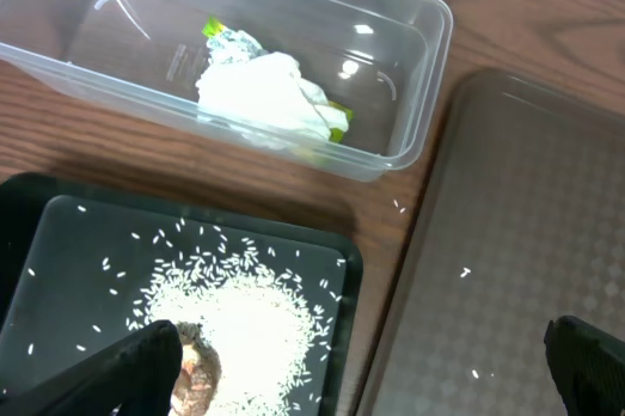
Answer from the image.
Prompt: Figure out whether the black tray at (57, 224) lies left or right of the hand.
Response: left

Prompt: How far ahead, along the approach direction, is the black tray at (57, 224) from the gripper fingers, in centimeters?
Response: 19.9 cm

